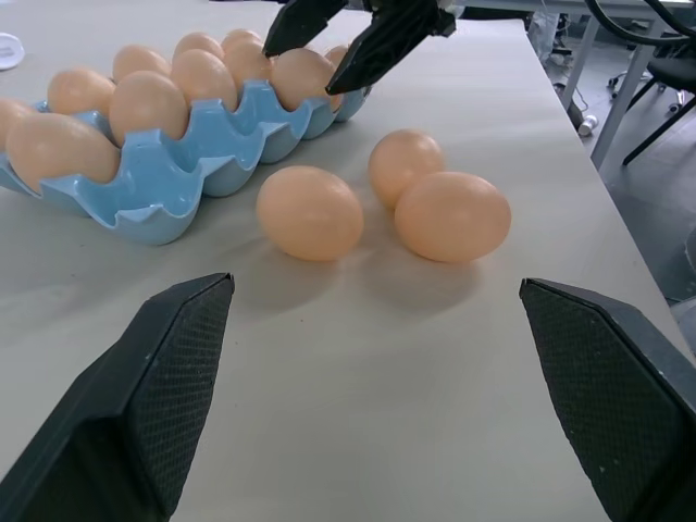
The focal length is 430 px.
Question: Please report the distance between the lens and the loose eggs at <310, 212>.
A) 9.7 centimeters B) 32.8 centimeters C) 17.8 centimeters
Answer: C

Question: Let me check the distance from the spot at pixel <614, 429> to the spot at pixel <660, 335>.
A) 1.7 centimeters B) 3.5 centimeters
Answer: A

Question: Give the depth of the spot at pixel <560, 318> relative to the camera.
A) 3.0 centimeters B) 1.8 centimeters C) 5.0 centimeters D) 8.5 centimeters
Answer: D

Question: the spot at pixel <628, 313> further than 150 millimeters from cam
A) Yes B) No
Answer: B

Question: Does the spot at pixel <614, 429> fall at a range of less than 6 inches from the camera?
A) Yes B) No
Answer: A

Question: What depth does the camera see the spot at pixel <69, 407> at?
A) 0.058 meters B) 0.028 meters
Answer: A

